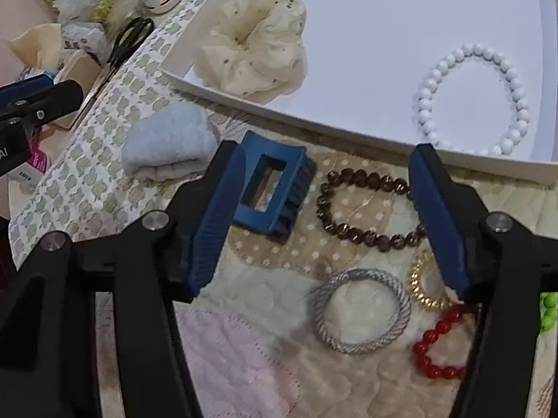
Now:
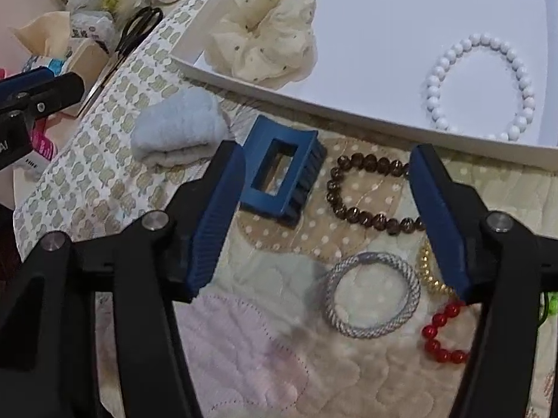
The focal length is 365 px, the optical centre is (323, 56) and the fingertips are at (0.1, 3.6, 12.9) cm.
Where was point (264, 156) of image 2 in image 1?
[253, 172]
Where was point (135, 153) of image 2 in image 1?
[126, 168]
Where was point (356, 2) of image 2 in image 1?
[347, 12]
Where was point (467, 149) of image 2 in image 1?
[459, 163]
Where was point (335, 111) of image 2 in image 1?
[324, 126]
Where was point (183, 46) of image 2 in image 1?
[174, 59]
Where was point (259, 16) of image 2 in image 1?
[249, 28]
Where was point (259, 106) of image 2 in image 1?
[248, 120]
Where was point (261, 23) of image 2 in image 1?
[250, 35]
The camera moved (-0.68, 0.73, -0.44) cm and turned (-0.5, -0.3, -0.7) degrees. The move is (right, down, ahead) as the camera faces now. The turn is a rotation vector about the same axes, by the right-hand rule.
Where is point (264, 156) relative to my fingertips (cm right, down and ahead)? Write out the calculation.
In image 1: (253, 172)
Lens distortion: too large to triangulate
Depth ≈ 23.8 cm
Right of the camera ≈ -4.0 cm
Down from the camera ≈ 6.8 cm
Offset = (right, down, depth) − fingertips = (-4.0, 6.8, 23.8) − (0.1, 3.6, 12.9) = (-4.1, 3.2, 10.9) cm
Between the fingers? no
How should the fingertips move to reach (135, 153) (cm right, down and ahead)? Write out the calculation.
In image 1: (126, 168)
Lens distortion: too large to triangulate
Depth ≈ 25.7 cm
Right of the camera ≈ -15.0 cm
Down from the camera ≈ 7.8 cm
Offset = (right, down, depth) − fingertips = (-15.0, 7.8, 25.7) − (0.1, 3.6, 12.9) = (-15.1, 4.2, 12.8) cm
Between the fingers? no
